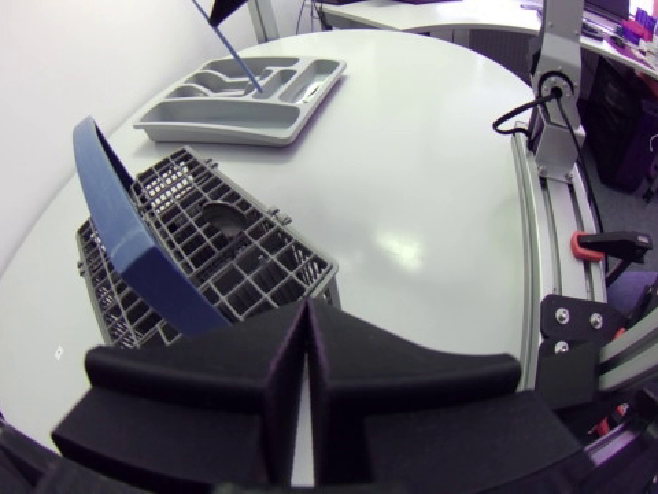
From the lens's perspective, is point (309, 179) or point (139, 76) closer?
point (309, 179)

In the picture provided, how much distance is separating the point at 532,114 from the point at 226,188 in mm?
369

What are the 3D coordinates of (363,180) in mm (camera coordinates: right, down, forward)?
(44, -83, 382)

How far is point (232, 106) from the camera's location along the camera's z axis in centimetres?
48.7

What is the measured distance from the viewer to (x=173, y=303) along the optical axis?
102 millimetres

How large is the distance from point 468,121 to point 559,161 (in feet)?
0.598

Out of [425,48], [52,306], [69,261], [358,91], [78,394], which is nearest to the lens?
[78,394]

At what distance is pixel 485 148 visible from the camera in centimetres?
38.8

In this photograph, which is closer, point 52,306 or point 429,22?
point 52,306

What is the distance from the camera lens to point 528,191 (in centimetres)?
29.5

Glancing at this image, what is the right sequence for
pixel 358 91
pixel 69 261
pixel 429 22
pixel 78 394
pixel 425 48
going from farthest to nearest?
1. pixel 429 22
2. pixel 425 48
3. pixel 358 91
4. pixel 69 261
5. pixel 78 394

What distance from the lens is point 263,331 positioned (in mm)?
69

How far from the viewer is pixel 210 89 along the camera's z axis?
0.616m

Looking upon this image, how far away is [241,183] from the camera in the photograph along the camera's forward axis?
0.412 metres

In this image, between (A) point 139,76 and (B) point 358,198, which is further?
(A) point 139,76

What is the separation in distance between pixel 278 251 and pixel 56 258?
48.8 centimetres

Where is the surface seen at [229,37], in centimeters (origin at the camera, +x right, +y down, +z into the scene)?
(-37.6, -80.1, 95.3)

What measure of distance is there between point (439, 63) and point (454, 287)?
0.532 metres

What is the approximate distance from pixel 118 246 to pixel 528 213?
1.192 feet

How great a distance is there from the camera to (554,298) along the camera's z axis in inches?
8.29

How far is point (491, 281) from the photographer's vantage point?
280 mm

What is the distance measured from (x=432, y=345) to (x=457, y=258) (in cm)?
9.5

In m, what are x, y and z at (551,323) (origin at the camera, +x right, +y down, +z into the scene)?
(0.181, 0.065, 0.200)
